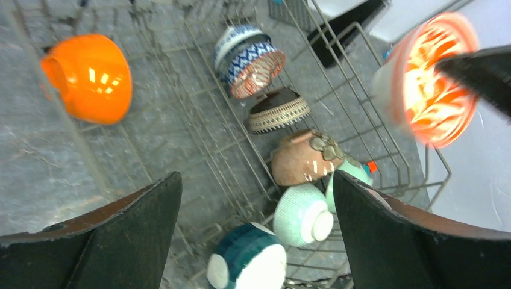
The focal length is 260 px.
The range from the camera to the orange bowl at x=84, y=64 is 29.5 centimetres.
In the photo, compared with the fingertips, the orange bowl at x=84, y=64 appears higher.
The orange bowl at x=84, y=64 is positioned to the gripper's left.
